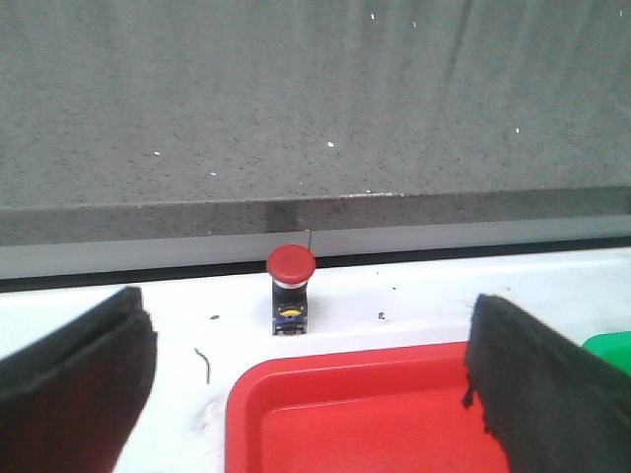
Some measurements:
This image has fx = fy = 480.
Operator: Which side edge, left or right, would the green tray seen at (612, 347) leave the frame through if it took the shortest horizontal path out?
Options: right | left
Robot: right
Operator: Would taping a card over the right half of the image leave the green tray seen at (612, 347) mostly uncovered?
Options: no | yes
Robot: no
